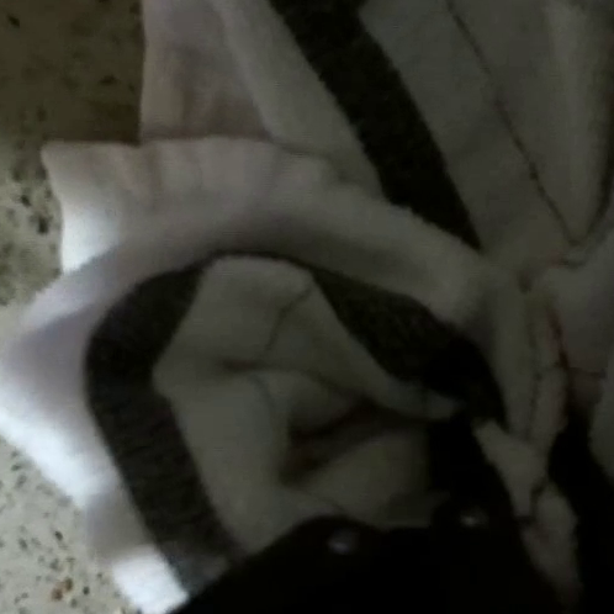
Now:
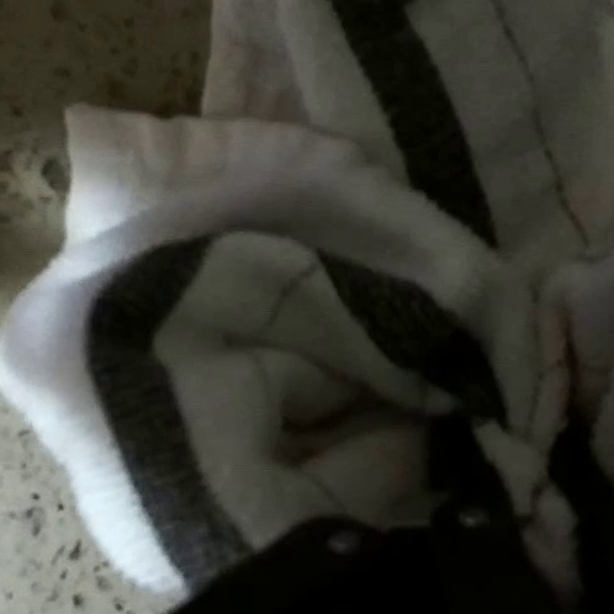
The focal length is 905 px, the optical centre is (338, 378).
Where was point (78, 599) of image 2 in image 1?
out of view
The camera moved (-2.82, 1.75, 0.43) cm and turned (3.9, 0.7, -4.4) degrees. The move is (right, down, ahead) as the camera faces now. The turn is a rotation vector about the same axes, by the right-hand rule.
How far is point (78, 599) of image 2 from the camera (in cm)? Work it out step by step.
Match in image 1: out of view, so can't triangulate
Estimated depth ≈ 20.8 cm
